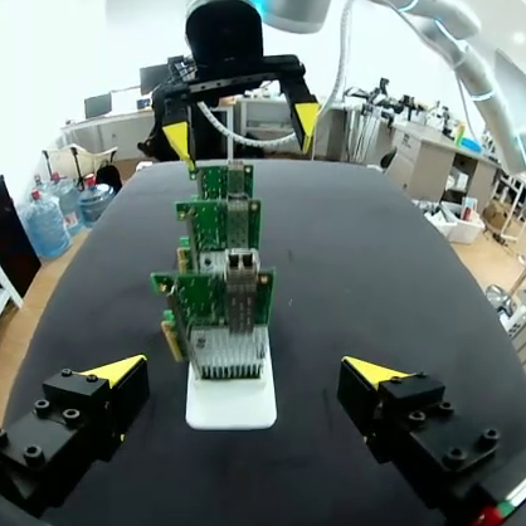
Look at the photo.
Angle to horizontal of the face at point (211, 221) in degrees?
86°

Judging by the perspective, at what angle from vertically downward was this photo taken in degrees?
49°

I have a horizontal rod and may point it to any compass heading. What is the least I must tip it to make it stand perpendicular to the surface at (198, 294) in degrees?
5°

